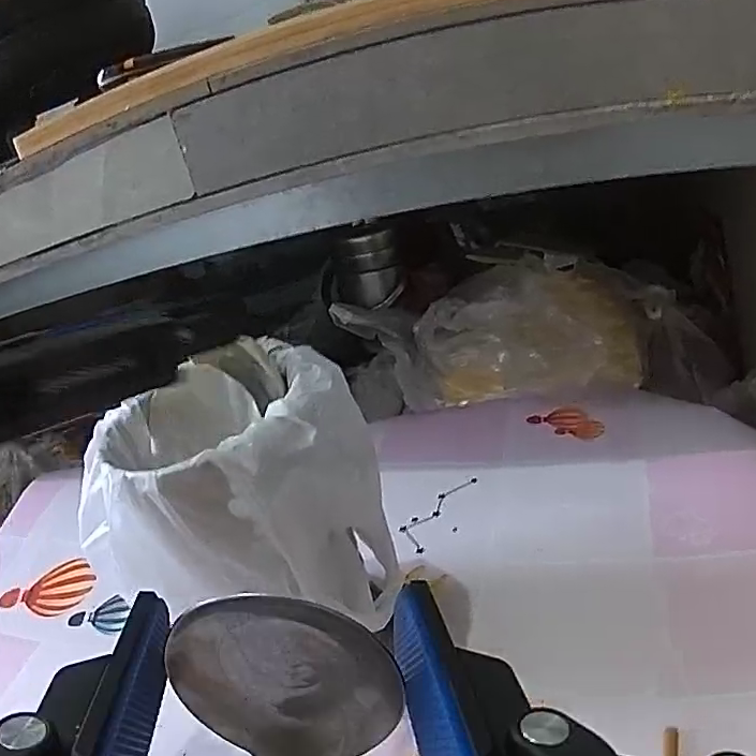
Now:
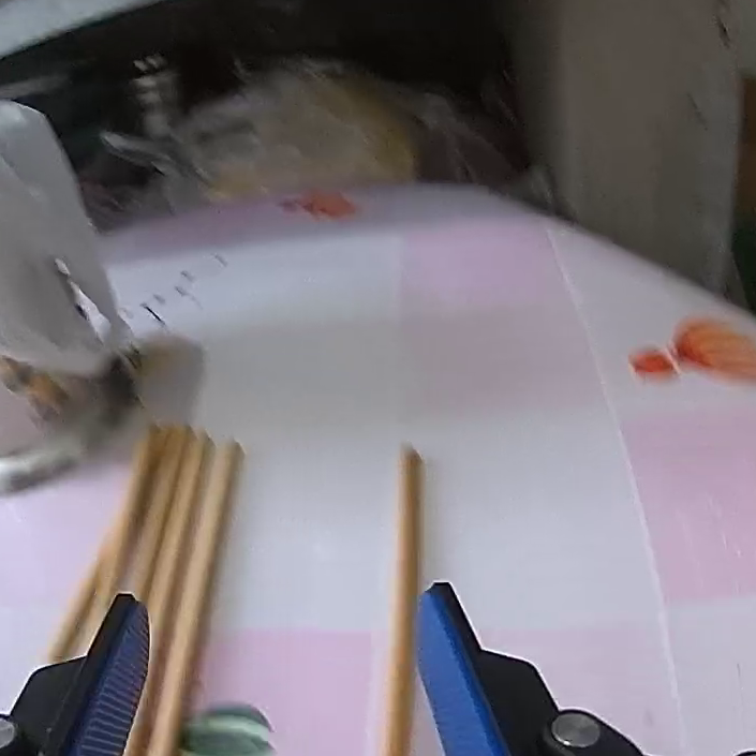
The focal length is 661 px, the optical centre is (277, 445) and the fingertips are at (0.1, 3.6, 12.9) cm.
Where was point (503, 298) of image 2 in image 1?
[746, 554]
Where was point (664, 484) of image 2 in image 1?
out of view
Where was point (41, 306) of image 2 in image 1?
[337, 571]
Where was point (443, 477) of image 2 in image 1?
[694, 746]
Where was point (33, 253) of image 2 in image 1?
[336, 523]
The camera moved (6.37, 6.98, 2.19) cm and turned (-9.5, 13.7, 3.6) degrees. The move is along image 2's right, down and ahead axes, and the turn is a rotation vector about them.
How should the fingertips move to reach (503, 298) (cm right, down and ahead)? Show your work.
In image 1: (746, 554)
Lens distortion: too large to triangulate
Depth ≈ 33.6 cm
Right of the camera ≈ 12.2 cm
Down from the camera ≈ -7.9 cm
From the fingertips = (right, down, depth) - fingertips = (12.2, -7.9, 33.6) - (0.1, 3.6, 12.9) = (12.1, -11.5, 20.7) cm
Between the fingers? no
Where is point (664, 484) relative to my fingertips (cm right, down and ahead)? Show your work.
In image 1: out of view, so can't triangulate
Depth ≈ 22.6 cm
Right of the camera ≈ 15.1 cm
Down from the camera ≈ 1.5 cm
From the fingertips = (right, down, depth) - fingertips = (15.1, 1.5, 22.6) - (0.1, 3.6, 12.9) = (15.0, -2.1, 9.7) cm
Between the fingers? no
